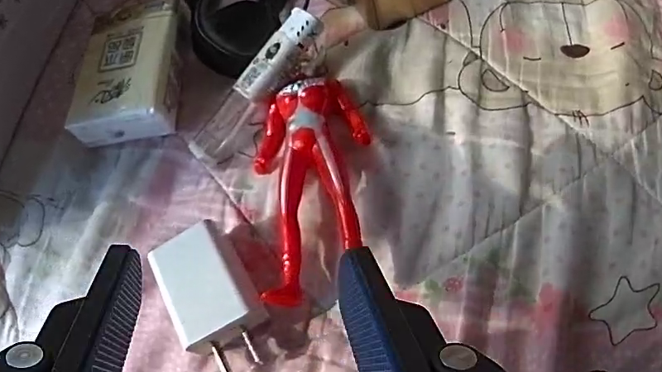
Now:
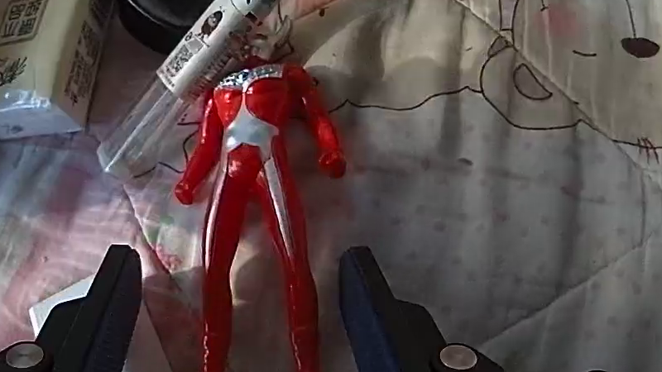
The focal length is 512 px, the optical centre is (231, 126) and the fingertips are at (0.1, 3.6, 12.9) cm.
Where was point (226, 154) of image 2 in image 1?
[290, 135]
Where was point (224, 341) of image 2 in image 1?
[297, 261]
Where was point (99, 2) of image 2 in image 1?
[179, 39]
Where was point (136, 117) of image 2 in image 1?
[217, 122]
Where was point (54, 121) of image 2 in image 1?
[152, 126]
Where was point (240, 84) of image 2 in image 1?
[296, 91]
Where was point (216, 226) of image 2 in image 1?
[287, 185]
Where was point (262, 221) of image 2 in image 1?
[317, 180]
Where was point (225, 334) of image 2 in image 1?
[297, 257]
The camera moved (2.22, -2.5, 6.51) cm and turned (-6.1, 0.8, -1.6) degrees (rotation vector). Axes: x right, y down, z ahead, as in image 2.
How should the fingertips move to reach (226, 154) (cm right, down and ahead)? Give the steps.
Same point in image 1: (290, 135)
Lens distortion: small
Without the rotation = (290, 135) rotated by (6.1, -0.8, 1.6) degrees = (283, 82)
Parallax in y = 82 − 154 = -72 px
Pixels from centre = 82 − 126 = -44 px
Depth = (focal length × move down − pixels from centre × move ahead) / parallax = (512 × (-2.5) − (-44) × 6.51) / (-72) = (-1280 − (-286.44)) / (-72) = -993.56 / (-72) = 13.8 cm
Right of the camera = (x − centre x) × depth / focal length = (226 − 231) × 13.8 / 512 = -0.1 cm
Down from the camera = (y − centre y) × depth / focal length = (154 − 126) × 13.8 / 512 = 0.8 cm
From the fingertips = (right, down, depth) − fingertips = (-0.1, 0.8, 13.8) − (0.1, 3.6, 12.9) = (-0.2, -2.8, 0.9) cm
Is that point where the fingertips would close? no
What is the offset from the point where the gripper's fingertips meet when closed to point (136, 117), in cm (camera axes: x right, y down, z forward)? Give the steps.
Same point in image 1: (217, 122)
Lens distortion: small
Without the rotation = (217, 122) rotated by (6.1, -0.8, 1.6) degrees = (211, 67)
Parallax in x = 211 − 136 = 75 px
Pixels from centre = 211 − 231 = -20 px
Depth = (focal length × move right − pixels from centre × move ahead) / parallax = (512 × 2.22 − (-20) × 6.51) / 75 = (1136.64 − (-130.2)) / 75 = 1266.84 / 75 = 16.9 cm
Right of the camera = (x − centre x) × depth / focal length = (136 − 231) × 16.9 / 512 = -3.1 cm
Down from the camera = (y − centre y) × depth / focal length = (117 − 126) × 16.9 / 512 = -0.3 cm
From the fingertips = (right, down, depth) − fingertips = (-3.1, -0.3, 16.9) − (0.1, 3.6, 12.9) = (-3.2, -3.9, 4.0) cm
Is that point where the fingertips would close? no
